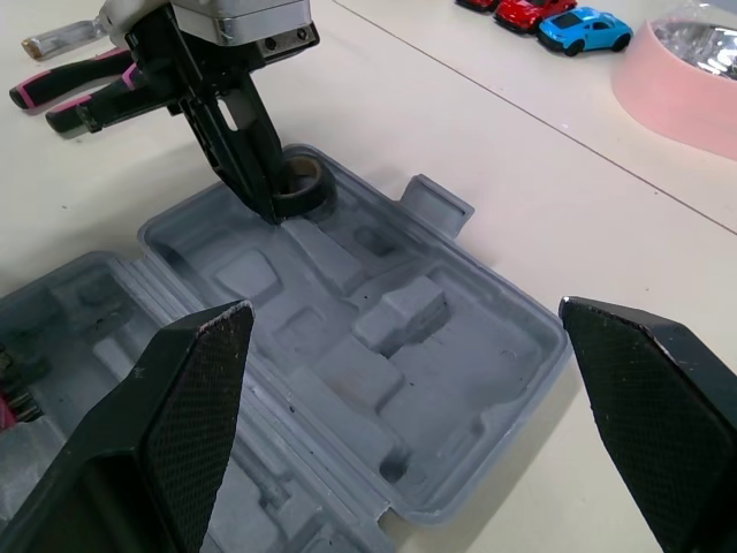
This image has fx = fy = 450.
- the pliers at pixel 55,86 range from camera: 0.32 meters
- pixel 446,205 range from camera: 0.25 meters
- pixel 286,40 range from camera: 0.21 meters
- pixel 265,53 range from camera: 0.21 meters
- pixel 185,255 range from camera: 0.24 meters
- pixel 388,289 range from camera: 0.23 meters
